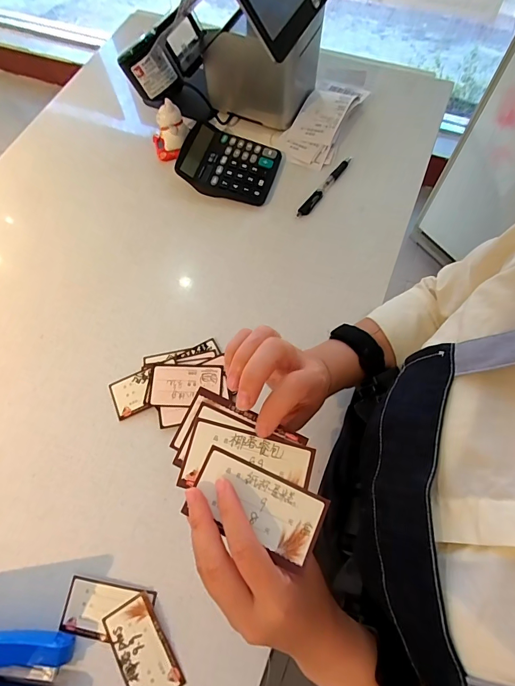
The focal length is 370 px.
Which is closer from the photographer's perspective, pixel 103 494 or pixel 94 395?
pixel 103 494

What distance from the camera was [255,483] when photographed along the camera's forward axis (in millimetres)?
254

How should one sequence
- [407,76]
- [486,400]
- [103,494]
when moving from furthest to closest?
[407,76] > [103,494] > [486,400]

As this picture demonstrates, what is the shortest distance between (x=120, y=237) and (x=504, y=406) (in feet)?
1.774

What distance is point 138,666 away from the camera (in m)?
0.355

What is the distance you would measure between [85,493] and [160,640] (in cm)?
16.7

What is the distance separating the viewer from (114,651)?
0.358 metres

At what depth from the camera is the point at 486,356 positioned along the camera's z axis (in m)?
0.224

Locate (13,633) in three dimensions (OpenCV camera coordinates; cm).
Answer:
(-23.9, 28.4, 36.1)

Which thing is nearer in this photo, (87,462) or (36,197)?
(87,462)

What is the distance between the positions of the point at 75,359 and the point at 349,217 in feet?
1.438

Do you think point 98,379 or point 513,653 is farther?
point 98,379

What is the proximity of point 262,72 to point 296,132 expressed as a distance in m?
0.099

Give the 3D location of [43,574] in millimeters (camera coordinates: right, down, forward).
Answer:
(-225, 243, 388)

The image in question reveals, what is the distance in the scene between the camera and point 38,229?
1.922 feet

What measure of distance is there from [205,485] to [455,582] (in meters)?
0.158

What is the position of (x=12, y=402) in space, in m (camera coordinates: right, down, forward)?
(-0.306, 0.074, 0.460)

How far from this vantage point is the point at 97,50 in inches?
70.30

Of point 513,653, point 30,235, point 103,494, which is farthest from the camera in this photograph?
point 30,235

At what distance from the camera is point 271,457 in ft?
0.847

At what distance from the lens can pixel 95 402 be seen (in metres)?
0.456

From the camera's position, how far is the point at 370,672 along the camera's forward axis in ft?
0.835

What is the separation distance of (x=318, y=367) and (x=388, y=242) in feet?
1.123
